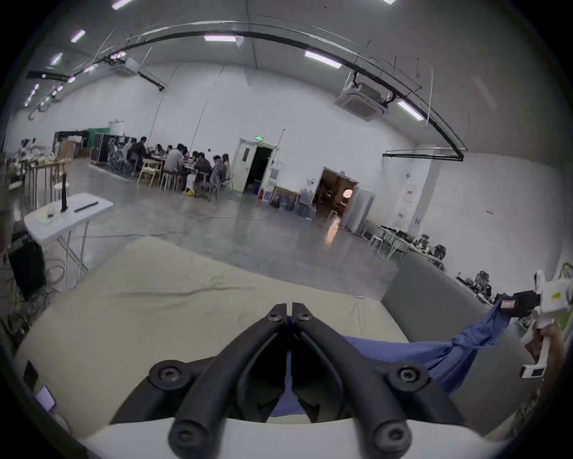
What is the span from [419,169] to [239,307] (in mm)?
8773

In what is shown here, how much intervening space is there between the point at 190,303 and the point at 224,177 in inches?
178.32

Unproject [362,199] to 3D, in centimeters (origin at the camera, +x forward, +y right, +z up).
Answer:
(628.4, 302.6, 121.6)

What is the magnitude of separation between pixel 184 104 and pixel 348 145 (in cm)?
723.2

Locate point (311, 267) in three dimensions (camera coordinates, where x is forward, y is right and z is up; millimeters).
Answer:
(2663, 399, -593)

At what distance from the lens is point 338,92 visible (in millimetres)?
5202

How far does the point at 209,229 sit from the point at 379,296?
3.013 m

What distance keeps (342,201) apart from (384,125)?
4231 mm

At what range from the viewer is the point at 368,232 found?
22.757ft

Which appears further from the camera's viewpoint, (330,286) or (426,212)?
(426,212)

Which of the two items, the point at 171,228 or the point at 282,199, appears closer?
the point at 171,228

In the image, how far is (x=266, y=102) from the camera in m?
5.449

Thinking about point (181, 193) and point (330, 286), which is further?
point (181, 193)

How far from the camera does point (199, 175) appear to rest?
3.811 m

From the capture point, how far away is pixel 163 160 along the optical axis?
3706 mm

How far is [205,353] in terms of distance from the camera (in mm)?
484

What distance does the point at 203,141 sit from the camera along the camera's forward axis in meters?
5.761

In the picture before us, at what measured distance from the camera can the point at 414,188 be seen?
244.18 inches

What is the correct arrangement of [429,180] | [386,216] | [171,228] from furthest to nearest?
[386,216] → [429,180] → [171,228]

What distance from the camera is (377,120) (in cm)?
583.1

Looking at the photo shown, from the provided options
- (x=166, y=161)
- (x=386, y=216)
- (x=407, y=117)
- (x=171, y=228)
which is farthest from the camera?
(x=386, y=216)

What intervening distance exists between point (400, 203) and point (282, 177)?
566.7 centimetres

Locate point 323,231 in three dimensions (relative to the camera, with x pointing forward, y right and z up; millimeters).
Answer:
(5196, 1134, -45)
